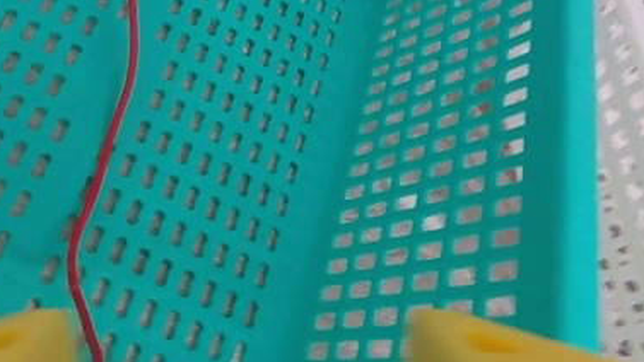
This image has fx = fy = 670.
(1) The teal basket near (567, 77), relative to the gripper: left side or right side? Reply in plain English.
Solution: Right.
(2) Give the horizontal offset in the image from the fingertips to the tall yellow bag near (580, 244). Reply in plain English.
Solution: I can't find the tall yellow bag in this picture.
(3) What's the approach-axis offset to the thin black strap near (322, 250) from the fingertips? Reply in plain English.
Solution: I'd need a view that shows the thin black strap, and this one doesn't.
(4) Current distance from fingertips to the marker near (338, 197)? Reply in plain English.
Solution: I can't find the marker in this picture.
